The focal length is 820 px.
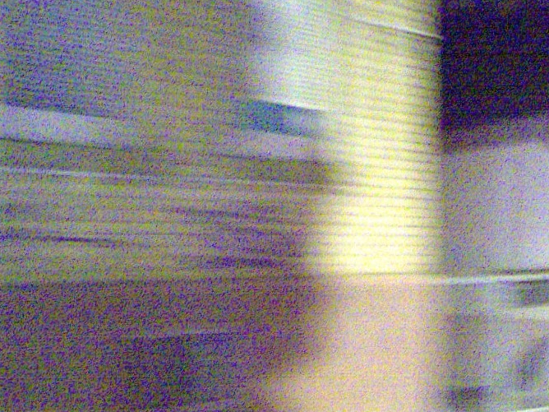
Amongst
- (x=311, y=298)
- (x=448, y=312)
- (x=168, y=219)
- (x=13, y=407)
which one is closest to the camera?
(x=13, y=407)

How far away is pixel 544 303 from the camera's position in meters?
8.07

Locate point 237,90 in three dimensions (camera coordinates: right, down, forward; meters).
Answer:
(-0.26, -0.83, 6.39)

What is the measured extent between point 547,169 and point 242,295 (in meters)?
5.33

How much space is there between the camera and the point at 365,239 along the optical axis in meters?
6.69

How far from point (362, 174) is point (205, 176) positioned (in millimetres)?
1407

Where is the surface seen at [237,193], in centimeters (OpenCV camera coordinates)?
(-26, -8, 610)

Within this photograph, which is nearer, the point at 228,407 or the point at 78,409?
the point at 78,409

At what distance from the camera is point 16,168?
5281mm

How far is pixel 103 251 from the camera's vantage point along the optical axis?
5.56 metres

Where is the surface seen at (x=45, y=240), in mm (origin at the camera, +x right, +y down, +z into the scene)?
(-1418, 221, 5384)

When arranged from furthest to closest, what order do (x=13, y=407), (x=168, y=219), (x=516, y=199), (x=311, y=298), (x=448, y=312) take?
(x=448, y=312)
(x=516, y=199)
(x=311, y=298)
(x=168, y=219)
(x=13, y=407)

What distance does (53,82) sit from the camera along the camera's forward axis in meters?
5.67

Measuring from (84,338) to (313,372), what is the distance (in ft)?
5.98

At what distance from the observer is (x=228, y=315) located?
19.4ft

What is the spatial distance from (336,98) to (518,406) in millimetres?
3571

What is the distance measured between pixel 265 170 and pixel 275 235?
49 cm

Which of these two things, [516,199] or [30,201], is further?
[516,199]

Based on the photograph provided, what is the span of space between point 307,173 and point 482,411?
3.45m

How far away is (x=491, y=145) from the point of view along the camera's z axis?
34.6 ft

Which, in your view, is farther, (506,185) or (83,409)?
(506,185)

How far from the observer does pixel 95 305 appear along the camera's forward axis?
5418 millimetres

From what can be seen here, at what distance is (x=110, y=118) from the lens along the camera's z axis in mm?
5640
